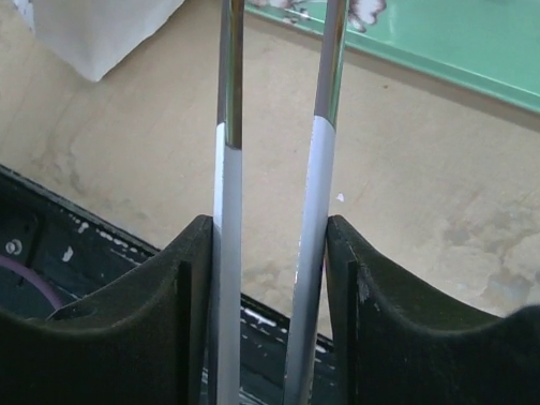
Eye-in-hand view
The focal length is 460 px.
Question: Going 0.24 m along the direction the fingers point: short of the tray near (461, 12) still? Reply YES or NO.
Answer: NO

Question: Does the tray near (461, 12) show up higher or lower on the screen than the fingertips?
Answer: higher

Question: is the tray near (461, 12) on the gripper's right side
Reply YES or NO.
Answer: YES

